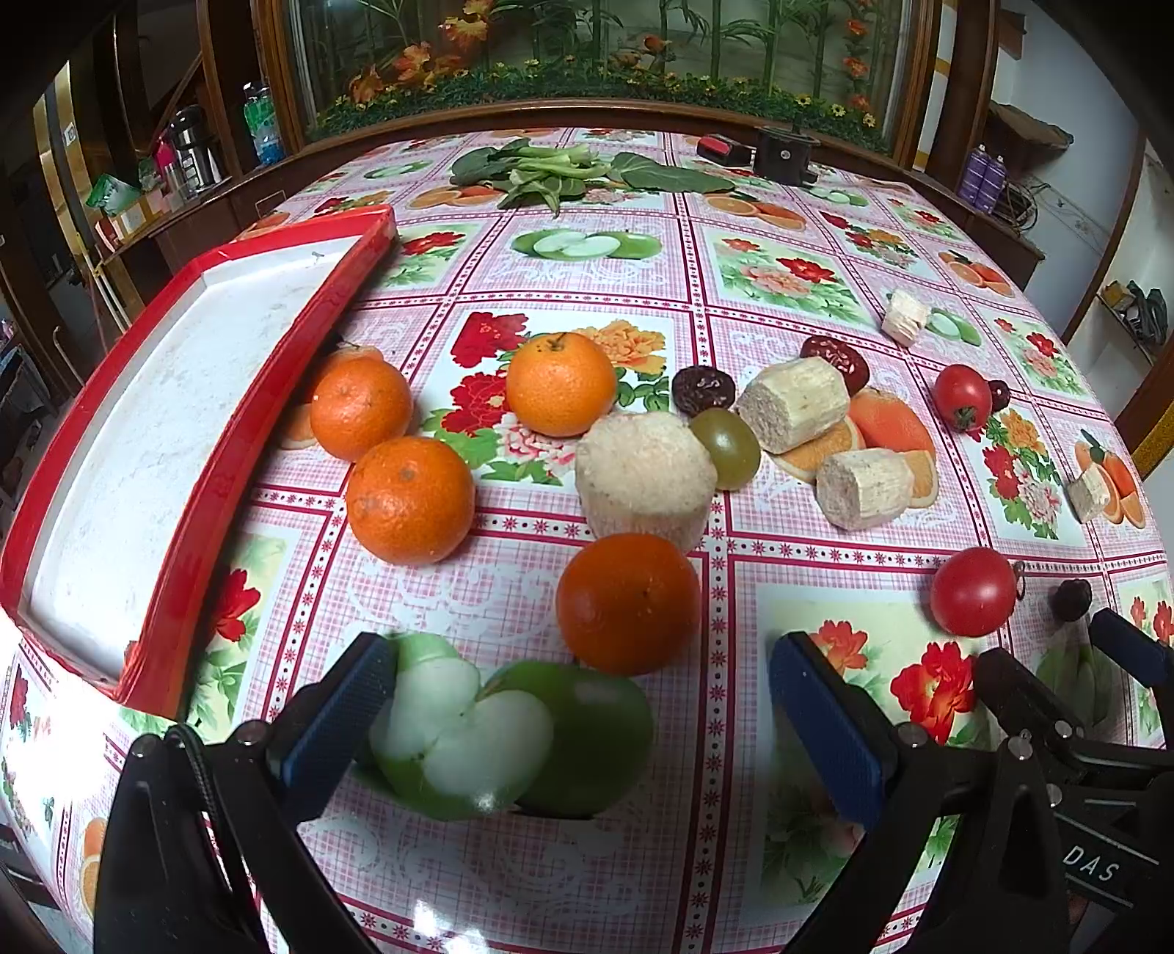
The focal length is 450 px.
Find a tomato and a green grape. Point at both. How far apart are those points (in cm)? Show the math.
Tomato: pixel (960, 389), depth ~ 14.4 cm
Green grape: pixel (735, 452), depth ~ 12.6 cm
Gap across the image ~ 13.0 cm
Depth gap = 14.4 - 12.6 = 1.8 cm
Straight-line distance = sqrt(gap across the image**2 + depth gap**2) = sqrt(13.0**2 + 1.8**2) = 13.1 cm
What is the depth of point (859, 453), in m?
0.121
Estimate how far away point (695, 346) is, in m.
0.180
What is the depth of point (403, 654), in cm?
11.1
